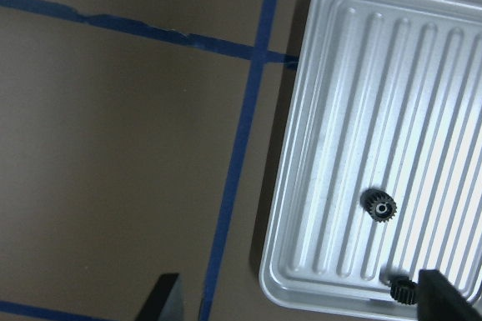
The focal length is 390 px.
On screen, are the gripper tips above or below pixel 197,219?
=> The gripper tips appear below pixel 197,219 in the image.
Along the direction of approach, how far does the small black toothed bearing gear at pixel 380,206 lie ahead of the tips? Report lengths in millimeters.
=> About 143 mm.
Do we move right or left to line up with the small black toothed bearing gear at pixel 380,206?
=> Right, judging by the image.
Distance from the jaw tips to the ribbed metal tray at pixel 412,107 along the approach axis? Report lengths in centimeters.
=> Looks like 14.0 cm.
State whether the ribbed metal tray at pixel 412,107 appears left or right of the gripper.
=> Right, judging by the image.
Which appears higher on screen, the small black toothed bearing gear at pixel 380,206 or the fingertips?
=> In the image, the small black toothed bearing gear at pixel 380,206 appears higher than the fingertips.
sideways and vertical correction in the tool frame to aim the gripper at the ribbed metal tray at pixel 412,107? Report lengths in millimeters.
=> Move the gripper 96 mm to the right and 67 mm up.
